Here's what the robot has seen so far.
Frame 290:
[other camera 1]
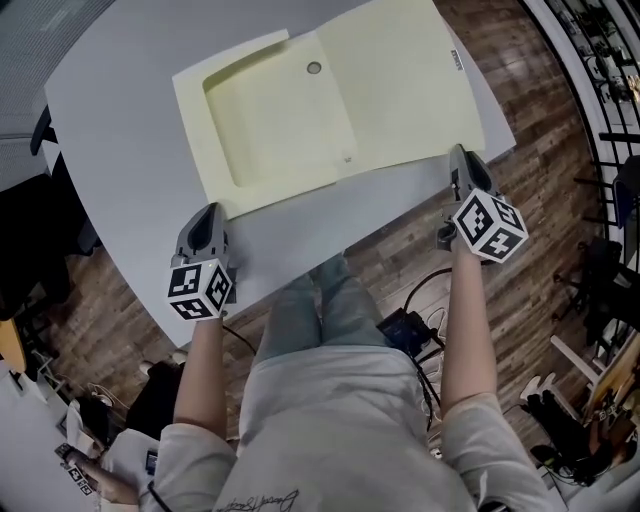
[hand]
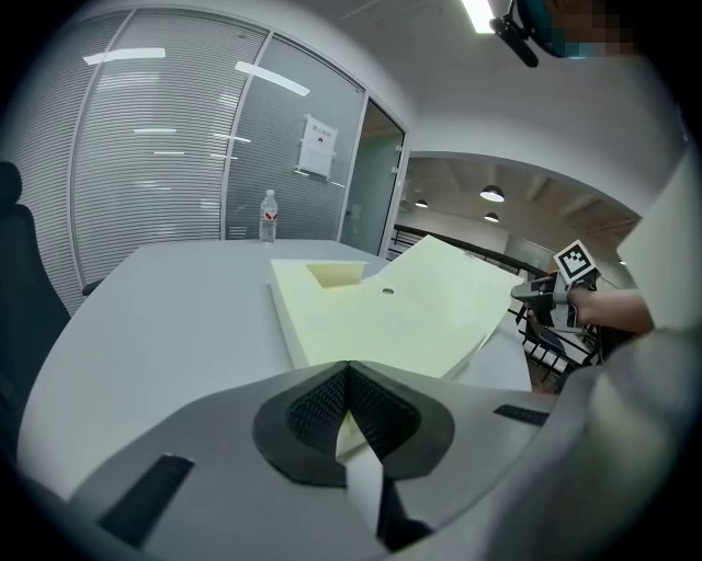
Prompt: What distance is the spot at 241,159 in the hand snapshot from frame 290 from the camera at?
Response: 2.7 ft

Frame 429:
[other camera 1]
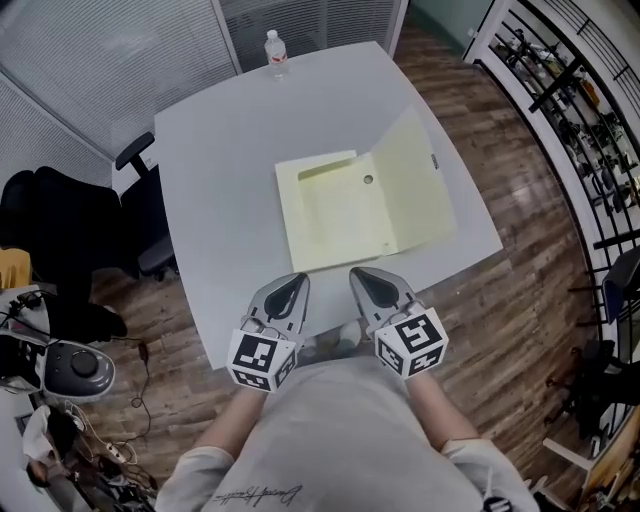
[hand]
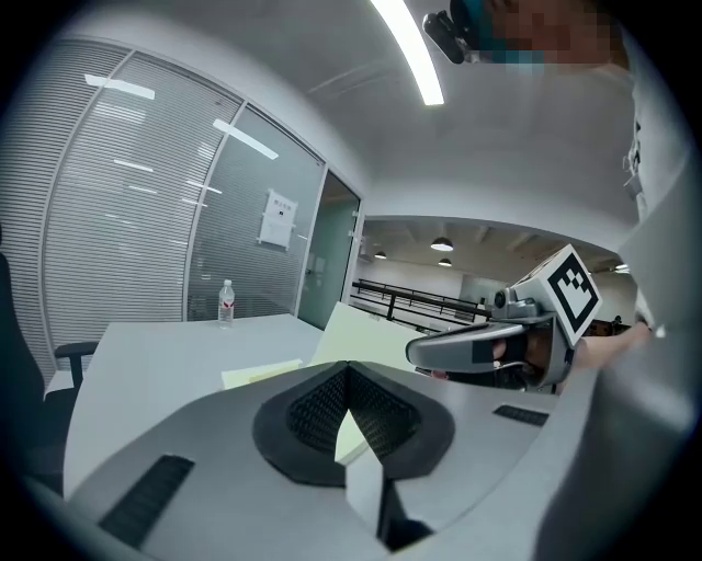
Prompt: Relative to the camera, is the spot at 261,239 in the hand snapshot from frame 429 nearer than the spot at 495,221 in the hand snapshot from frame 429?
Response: Yep

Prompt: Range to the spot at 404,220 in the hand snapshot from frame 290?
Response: 18.0 ft

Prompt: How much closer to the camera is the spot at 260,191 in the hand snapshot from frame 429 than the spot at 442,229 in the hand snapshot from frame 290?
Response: 12.2 ft

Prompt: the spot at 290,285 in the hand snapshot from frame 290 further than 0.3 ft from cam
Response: Yep

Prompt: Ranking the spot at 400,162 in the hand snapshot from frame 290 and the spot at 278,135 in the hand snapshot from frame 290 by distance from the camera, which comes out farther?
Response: The spot at 400,162 in the hand snapshot from frame 290

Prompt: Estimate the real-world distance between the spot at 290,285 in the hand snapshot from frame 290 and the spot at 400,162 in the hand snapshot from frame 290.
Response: 8.2 ft

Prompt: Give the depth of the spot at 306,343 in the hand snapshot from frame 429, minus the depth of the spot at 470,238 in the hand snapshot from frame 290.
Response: -12.2 ft

